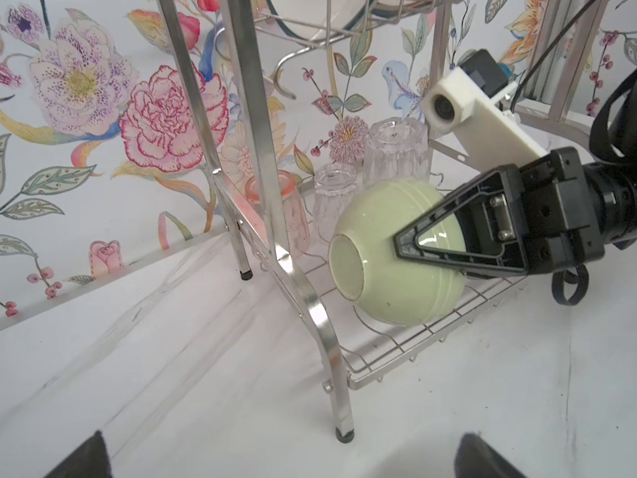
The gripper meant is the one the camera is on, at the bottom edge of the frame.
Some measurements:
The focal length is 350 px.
What advance is still needed to bring the fingertips level with the green bowl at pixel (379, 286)?
~15.7 cm.
Which way, and how far, should the hand shift sideways to be centered on the green bowl?
7.2 cm to the right.
relative position of the cups wrt fingertips in gripper coords
12.6 cm to the right, 1.1 cm up, 33.9 cm forward.
